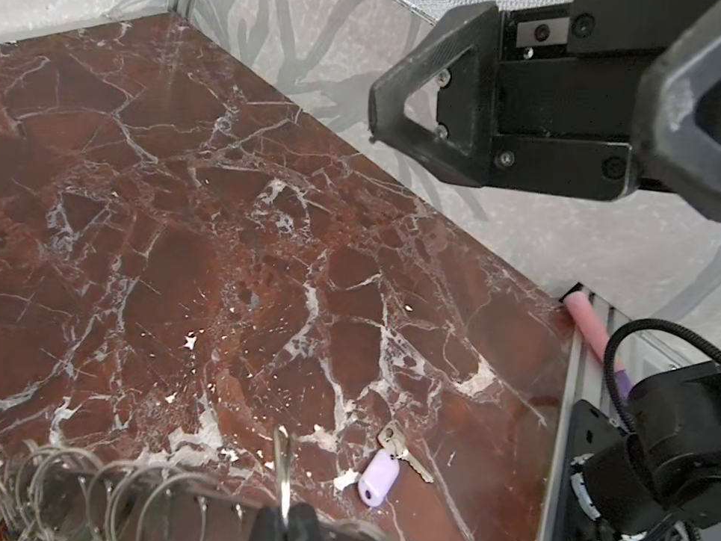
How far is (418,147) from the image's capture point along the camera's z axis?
17.7 cm

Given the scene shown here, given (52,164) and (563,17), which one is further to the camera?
(52,164)

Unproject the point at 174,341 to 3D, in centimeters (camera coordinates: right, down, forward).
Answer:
(-15.1, 5.3, 39.0)

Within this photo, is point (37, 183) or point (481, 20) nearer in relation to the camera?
point (481, 20)

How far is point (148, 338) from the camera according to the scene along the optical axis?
38.0 centimetres

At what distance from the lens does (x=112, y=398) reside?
0.338 metres

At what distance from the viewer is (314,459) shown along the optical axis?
38.9 centimetres

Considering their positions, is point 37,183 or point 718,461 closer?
point 718,461

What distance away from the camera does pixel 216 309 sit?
1.406 feet

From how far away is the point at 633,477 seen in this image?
44.2cm

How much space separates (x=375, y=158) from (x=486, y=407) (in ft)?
1.292

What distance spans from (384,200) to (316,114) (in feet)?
0.710

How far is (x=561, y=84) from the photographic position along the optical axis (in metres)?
0.201

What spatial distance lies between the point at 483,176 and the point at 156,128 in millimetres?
447

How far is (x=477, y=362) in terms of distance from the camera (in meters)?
0.549

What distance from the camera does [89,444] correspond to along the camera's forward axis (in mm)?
313

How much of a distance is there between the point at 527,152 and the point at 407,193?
49.9 centimetres

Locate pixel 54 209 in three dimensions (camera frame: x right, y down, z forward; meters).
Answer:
(-0.270, -0.050, 0.408)

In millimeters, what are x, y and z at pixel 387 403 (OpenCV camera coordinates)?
(20, 108, 457)

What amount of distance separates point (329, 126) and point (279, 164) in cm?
20.8

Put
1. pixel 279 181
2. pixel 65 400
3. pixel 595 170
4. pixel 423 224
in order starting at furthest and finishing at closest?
pixel 423 224 > pixel 279 181 > pixel 65 400 > pixel 595 170

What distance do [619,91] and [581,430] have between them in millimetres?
426

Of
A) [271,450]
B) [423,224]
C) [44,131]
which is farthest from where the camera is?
[423,224]
